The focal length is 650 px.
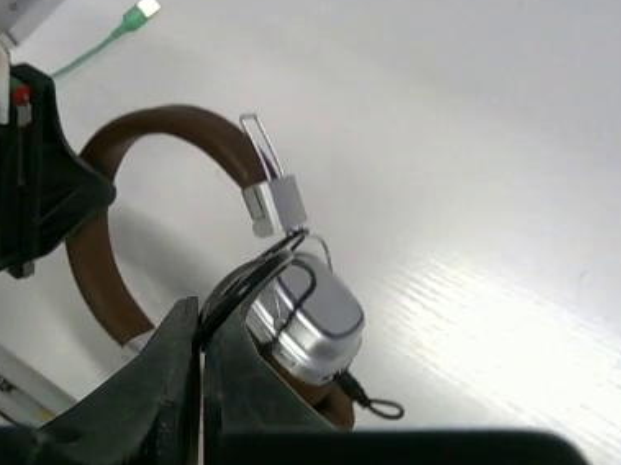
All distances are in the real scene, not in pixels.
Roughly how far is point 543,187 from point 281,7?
238mm

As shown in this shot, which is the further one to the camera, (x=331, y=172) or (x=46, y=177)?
(x=331, y=172)

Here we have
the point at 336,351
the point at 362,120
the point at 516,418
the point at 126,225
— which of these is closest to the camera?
the point at 336,351

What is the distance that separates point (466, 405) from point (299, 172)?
186mm

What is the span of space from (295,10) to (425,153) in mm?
156

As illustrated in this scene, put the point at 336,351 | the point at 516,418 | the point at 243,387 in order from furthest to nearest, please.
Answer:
the point at 516,418 > the point at 336,351 > the point at 243,387

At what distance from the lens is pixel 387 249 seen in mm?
438

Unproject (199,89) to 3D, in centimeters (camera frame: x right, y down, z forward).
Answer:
(-8.5, -10.8, 48.3)

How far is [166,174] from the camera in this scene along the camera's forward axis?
1.498 ft

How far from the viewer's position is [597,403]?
1.325 ft

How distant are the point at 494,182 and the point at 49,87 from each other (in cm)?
30.1

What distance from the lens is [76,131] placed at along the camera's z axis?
0.468 metres

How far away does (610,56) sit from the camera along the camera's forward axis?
0.495 metres

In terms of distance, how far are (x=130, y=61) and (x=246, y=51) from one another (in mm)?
91

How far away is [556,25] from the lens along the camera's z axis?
0.505 metres

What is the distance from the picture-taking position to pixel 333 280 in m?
0.310

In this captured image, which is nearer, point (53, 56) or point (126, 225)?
point (126, 225)

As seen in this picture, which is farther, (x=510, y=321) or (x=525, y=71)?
(x=525, y=71)

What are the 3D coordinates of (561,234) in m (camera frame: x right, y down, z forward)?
(0.161, 0.001, 0.443)

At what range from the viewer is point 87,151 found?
34.8 cm

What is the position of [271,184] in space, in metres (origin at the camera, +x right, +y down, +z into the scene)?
(-0.019, -0.023, 0.305)

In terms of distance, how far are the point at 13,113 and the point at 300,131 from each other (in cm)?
24.3

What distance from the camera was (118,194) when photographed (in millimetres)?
450
